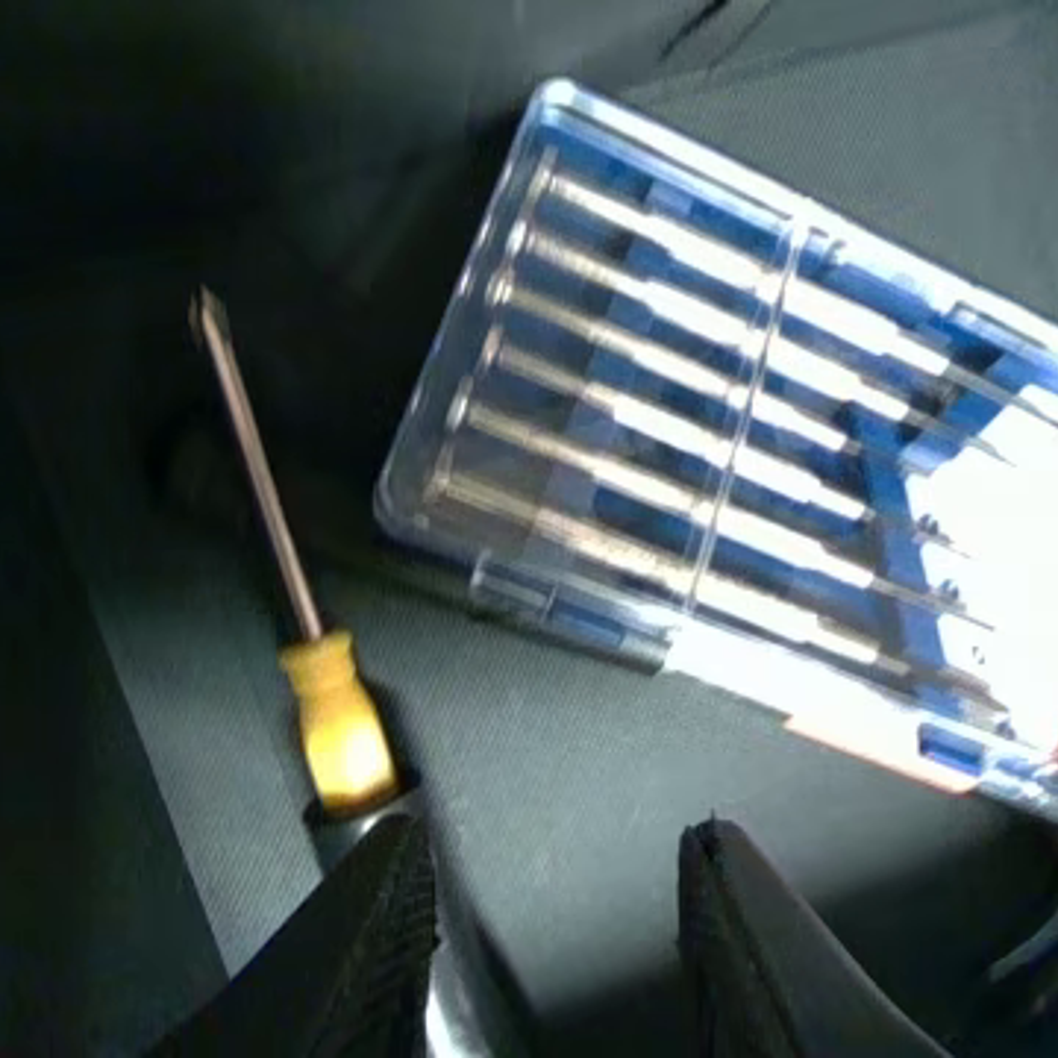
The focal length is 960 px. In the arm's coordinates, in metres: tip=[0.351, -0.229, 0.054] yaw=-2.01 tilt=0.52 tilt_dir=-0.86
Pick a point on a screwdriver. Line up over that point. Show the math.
Screwdriver: at (345, 745)
Where the gripper would land: (473, 742)
Error right in the picture ≈ -0.020 m
Error up in the picture ≈ 0.004 m
Picture right, in the arm's axes = (cos(yaw), sin(yaw)) = (cos(-2.01), sin(-2.01)) = (-0.425, -0.905)
Picture up, in the arm's axes = (-sin(yaw), cos(yaw)) = (0.905, -0.425)
Move = error right · picture right + error up · picture up = -0.020 · (-0.425, -0.905) + 0.004 · (0.905, -0.425) = (0.012, 0.016) m
New position = tip + move = (0.351, -0.229) + (0.012, 0.016) = (0.363, -0.213) m
Distance to move = √(0.012² + 0.016²) = 0.02000 m
Lined up before the move (within 0.02 m)? 0.02000 ≥ 0.02, so no
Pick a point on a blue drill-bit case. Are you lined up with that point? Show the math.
Blue drill-bit case: at (771, 465)
Where the gripper would land: (473, 742)
Error right in the picture ≈ 0.042 m
Error up in the picture ≈ 0.045 m
Picture right, in the arm's axes = (cos(yaw), sin(yaw)) = (cos(-2.01), sin(-2.01)) = (-0.425, -0.905)
Picture up, in the arm's axes = (-sin(yaw), cos(yaw)) = (0.905, -0.425)
Move = error right · picture right + error up · picture up = 0.042 · (-0.425, -0.905) + 0.045 · (0.905, -0.425) = (0.023, -0.057) m
New position = tip + move = (0.351, -0.229) + (0.023, -0.057) = (0.374, -0.286) m
Distance to move = √(0.023² + (-0.057)²) = 0.061 m
Lined up (within 0.02 m)? 0.061 ≥ 0.02, so no
